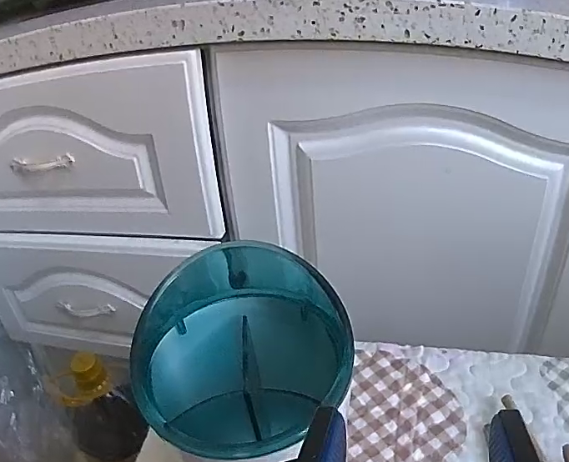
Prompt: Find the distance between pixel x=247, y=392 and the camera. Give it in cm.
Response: I'd estimate 26.7 centimeters.

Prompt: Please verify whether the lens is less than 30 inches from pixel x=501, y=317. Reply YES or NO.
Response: YES

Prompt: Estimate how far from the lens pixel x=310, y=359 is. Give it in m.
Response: 0.292 meters, roughly.

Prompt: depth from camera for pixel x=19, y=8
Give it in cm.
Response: Roughly 62.6 centimeters from the viewpoint.

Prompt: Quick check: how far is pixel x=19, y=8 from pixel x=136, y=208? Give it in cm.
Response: Somewhere around 37.3 centimeters.

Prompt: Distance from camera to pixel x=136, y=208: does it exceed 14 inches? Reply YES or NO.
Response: YES

